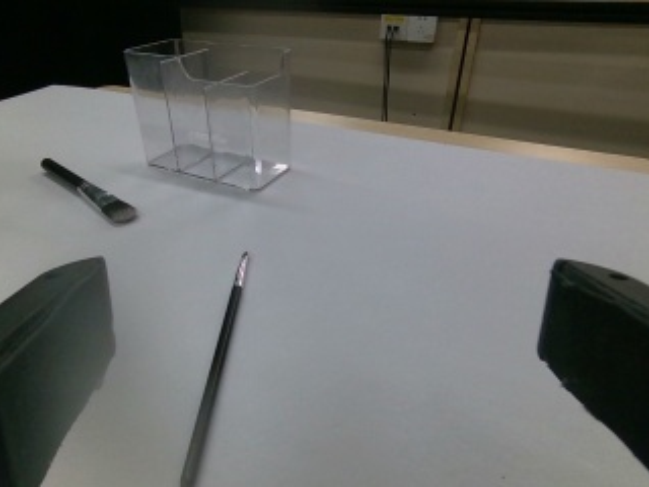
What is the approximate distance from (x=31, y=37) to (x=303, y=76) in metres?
0.897

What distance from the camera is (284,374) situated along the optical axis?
20.4 centimetres

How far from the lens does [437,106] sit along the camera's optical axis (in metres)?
1.518

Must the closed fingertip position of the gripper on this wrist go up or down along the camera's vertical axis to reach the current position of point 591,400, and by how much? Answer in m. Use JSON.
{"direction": "down", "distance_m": 0.018}

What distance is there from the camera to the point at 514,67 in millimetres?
1387

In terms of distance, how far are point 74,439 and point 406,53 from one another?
1509 mm

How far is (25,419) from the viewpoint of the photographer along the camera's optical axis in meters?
0.060

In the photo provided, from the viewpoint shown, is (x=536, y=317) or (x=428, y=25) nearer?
(x=536, y=317)

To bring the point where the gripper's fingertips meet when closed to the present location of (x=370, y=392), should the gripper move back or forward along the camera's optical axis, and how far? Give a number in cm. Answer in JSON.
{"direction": "forward", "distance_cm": 8.5}

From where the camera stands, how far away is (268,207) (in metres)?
0.334

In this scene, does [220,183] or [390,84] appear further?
[390,84]

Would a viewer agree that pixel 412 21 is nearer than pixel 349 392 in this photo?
No

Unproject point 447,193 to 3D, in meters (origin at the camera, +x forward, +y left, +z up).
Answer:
(0.358, -0.096, 0.039)

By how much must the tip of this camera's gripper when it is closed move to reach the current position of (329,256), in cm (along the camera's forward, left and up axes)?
(17.0, -0.4, 0.0)

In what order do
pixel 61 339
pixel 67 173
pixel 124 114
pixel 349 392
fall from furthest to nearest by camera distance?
1. pixel 124 114
2. pixel 67 173
3. pixel 349 392
4. pixel 61 339

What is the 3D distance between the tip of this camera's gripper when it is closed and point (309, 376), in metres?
0.105

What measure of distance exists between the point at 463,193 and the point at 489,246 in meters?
0.073

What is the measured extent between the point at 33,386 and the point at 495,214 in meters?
0.321

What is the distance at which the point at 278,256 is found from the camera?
0.921 ft

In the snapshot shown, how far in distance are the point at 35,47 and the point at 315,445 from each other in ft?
3.804

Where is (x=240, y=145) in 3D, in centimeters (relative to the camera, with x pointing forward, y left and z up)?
(33.5, 6.5, 7.6)

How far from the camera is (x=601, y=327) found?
7.3 cm

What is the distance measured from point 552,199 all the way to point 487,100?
1236mm

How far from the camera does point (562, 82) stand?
1.359 metres

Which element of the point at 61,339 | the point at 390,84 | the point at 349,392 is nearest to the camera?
the point at 61,339

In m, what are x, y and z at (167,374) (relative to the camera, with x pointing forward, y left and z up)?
(0.200, 0.074, -0.061)

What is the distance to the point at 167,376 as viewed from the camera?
0.654ft
